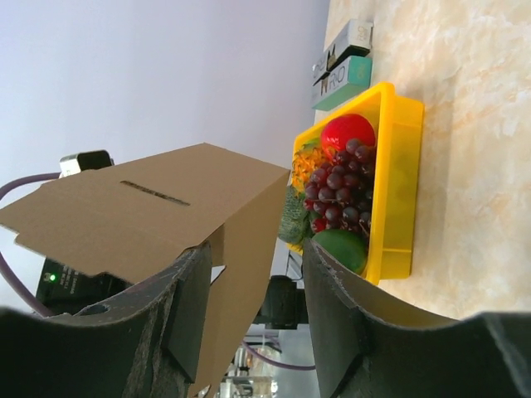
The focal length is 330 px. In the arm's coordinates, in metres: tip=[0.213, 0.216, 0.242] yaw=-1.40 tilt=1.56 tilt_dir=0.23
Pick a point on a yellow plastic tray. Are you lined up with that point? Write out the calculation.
Yellow plastic tray: pixel (395, 116)
Going straight down, the gripper lands at: (257, 245)
Offset right in the picture ~ -0.075 m, after correcting for the viewing angle (in raw pixels, the point is right of the landing spot)
Offset up in the picture ~ 0.233 m
Picture right, in the arm's axes = (cos(yaw), sin(yaw)) = (cos(-1.40), sin(-1.40)) = (0.170, -0.985)
Picture up, in the arm's axes = (-sin(yaw), cos(yaw)) = (0.985, 0.170)
Move = offset right * picture right + offset up * picture up = -0.075 * (0.170, -0.985) + 0.233 * (0.985, 0.170) = (0.217, 0.113) m
Target = tip + move = (0.213, 0.216) + (0.217, 0.113) = (0.430, 0.329) m
Length of the move = sqrt(0.217**2 + 0.113**2) = 0.245 m
Lined up (within 0.02 m)? 0.245 >= 0.02, so no
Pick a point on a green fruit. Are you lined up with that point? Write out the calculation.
Green fruit: pixel (342, 244)
Going straight down, the gripper lands at: (257, 245)
Offset right in the picture ~ -0.173 m, after correcting for the viewing angle (in raw pixels, the point is right of the landing spot)
Offset up in the picture ~ 0.111 m
Picture right, in the arm's axes = (cos(yaw), sin(yaw)) = (cos(-1.40), sin(-1.40)) = (0.170, -0.985)
Picture up, in the arm's axes = (-sin(yaw), cos(yaw)) = (0.985, 0.170)
Move = offset right * picture right + offset up * picture up = -0.173 * (0.170, -0.985) + 0.111 * (0.985, 0.170) = (0.080, 0.189) m
Target = tip + move = (0.213, 0.216) + (0.080, 0.189) = (0.293, 0.405) m
Length of the move = sqrt(0.080**2 + 0.189**2) = 0.205 m
Lined up (within 0.02 m)? 0.205 >= 0.02, so no
